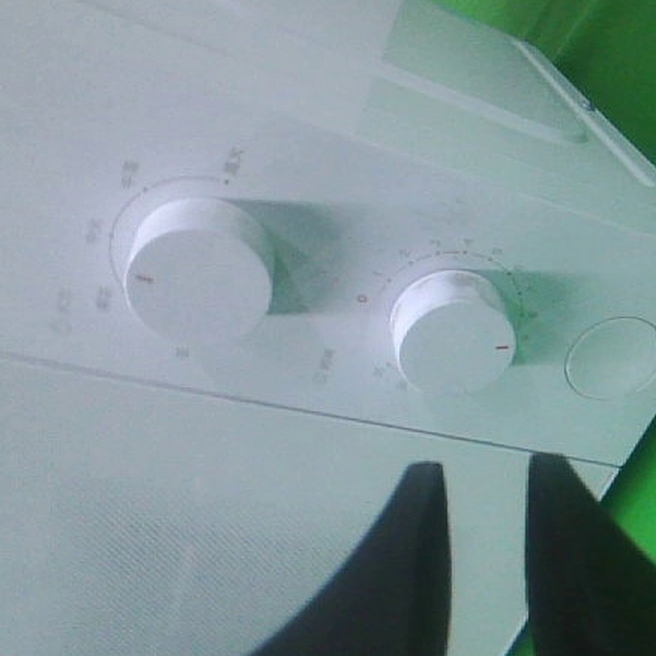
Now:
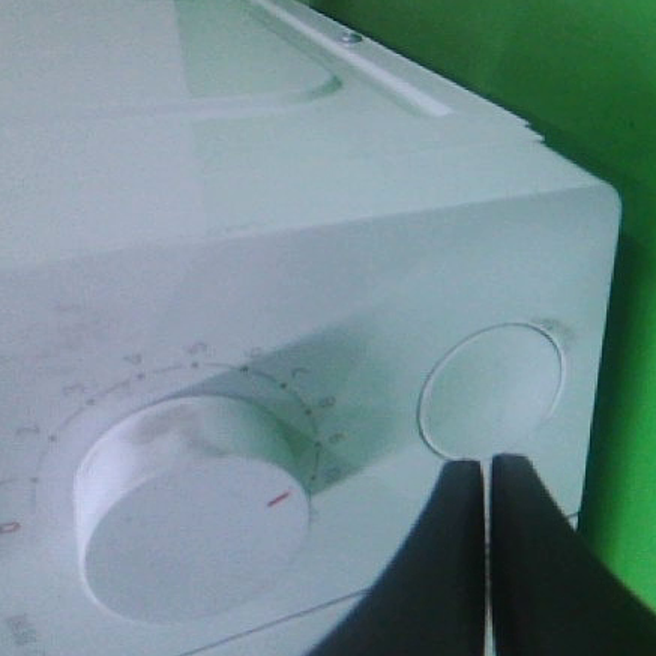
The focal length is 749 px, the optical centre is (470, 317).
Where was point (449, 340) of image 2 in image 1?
[614, 311]
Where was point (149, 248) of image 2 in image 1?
[508, 191]
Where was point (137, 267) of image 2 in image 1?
[498, 198]
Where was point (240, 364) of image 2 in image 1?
[509, 270]
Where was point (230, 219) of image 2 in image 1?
[542, 194]
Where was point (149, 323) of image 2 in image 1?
[486, 227]
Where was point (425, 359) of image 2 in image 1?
[596, 315]
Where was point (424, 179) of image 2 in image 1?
[635, 219]
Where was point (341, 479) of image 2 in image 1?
[516, 362]
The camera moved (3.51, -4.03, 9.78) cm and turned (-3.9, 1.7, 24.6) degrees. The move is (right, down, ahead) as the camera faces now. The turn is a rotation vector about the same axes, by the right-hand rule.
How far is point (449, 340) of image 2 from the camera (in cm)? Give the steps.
Same point in image 1: (614, 311)
Lens distortion: small
With the camera's turn undone = (614, 311) rotated by (3.9, -1.7, -24.6) degrees = (566, 207)
Disparity in y = 207 - 340 = -133 px
Pixels from centre = 207 - 317 = -110 px
Depth = (focal length * move down - pixels from centre * move ahead) / disparity = (749 * (-4.03) - (-110) * 9.78) / (-133) = (-3018.47 - (-1075.8)) / (-133) = -1942.67 / (-133) = 14.6 cm
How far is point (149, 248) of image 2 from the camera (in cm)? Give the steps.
Same point in image 1: (508, 191)
Lens distortion: small
With the camera's turn undone = (508, 191) rotated by (3.9, -1.7, -24.6) degrees = (419, 140)
Disparity in x = 419 - 149 = 270 px
Pixels from centre = 419 - 470 = -51 px
Depth = (focal length * move right - pixels from centre * move ahead) / disparity = (749 * 3.51 - (-51) * 9.78) / 270 = (2628.99 - (-498.78)) / 270 = 3127.77 / 270 = 11.6 cm
